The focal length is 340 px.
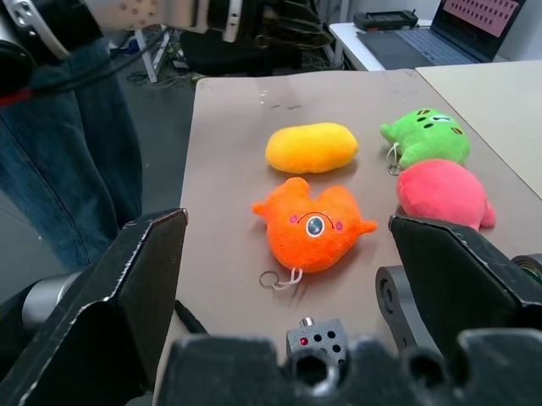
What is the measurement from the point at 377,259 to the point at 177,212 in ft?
0.82

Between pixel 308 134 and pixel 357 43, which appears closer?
pixel 308 134

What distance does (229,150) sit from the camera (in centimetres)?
43.8

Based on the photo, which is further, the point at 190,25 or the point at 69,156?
the point at 69,156

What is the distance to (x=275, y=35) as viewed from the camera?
0.34 meters

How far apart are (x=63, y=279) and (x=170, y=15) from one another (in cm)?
27.0

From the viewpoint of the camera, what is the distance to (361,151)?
431mm

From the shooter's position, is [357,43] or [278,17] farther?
[357,43]

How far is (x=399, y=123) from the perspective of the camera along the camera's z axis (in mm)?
397

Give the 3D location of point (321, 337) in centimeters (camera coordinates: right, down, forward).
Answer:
(3.8, 9.4, 22.9)

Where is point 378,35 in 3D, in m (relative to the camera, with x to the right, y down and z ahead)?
(0.356, -0.532, 1.057)

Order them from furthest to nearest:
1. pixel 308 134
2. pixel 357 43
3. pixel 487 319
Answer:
pixel 357 43, pixel 308 134, pixel 487 319

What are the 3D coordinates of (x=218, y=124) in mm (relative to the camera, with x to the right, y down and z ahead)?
(-69, -112, 485)

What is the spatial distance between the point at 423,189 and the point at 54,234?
29.26 inches

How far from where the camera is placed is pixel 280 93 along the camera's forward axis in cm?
54.7

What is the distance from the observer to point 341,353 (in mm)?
220

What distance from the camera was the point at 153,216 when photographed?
83mm

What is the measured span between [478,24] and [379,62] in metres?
0.28

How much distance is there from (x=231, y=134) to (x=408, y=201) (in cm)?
25.6

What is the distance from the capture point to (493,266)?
0.06 meters

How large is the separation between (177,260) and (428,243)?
64 millimetres

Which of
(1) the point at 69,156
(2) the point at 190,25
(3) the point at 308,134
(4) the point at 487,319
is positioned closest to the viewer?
(4) the point at 487,319

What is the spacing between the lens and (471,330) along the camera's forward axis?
67 millimetres
